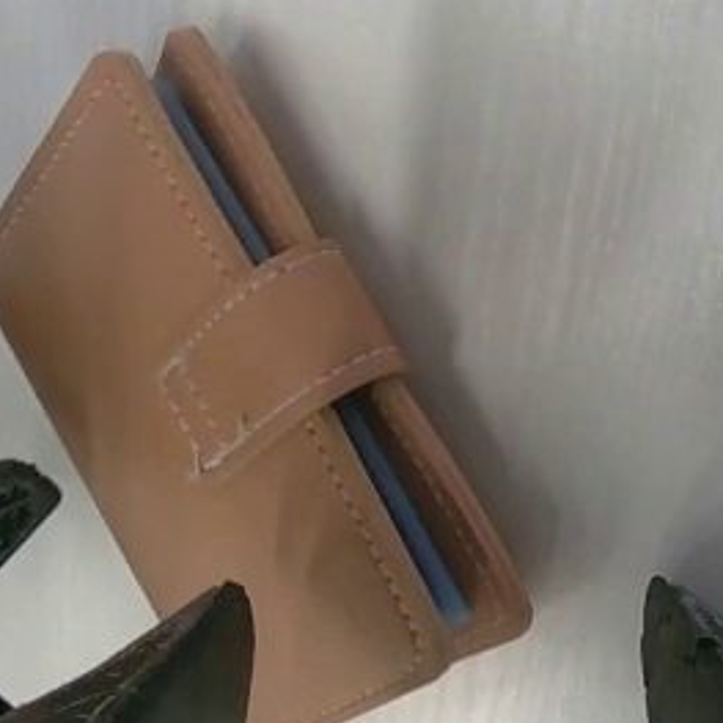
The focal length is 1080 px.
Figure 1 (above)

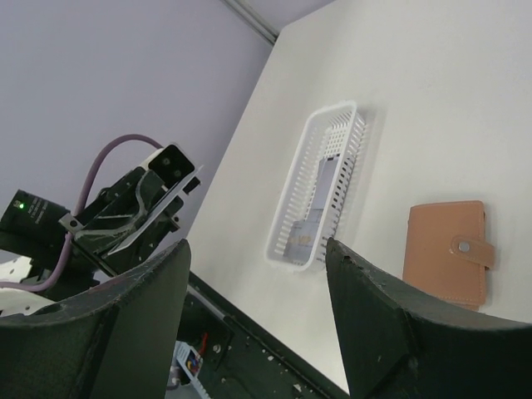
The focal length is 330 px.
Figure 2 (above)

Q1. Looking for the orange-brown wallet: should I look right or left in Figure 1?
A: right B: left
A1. B

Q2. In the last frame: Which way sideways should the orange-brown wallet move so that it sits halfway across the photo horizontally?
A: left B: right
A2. A

